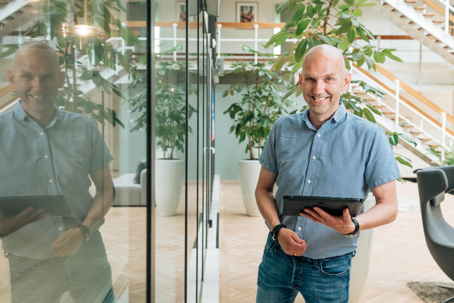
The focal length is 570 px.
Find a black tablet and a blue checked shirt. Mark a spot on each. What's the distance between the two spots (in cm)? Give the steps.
Black tablet: at (321, 203), depth ~ 207.5 cm
Blue checked shirt: at (327, 169), depth ~ 228.0 cm
Offset in the image plane ~ 13.0 cm
Depth offset = 228.0 - 207.5 = 20.5 cm
Straight-line distance = sqrt(offset in the image plane**2 + depth offset**2) = sqrt(13.0**2 + 20.5**2) = 24.3 cm
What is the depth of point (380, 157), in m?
2.233
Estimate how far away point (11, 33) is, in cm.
105.1
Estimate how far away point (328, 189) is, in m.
2.273
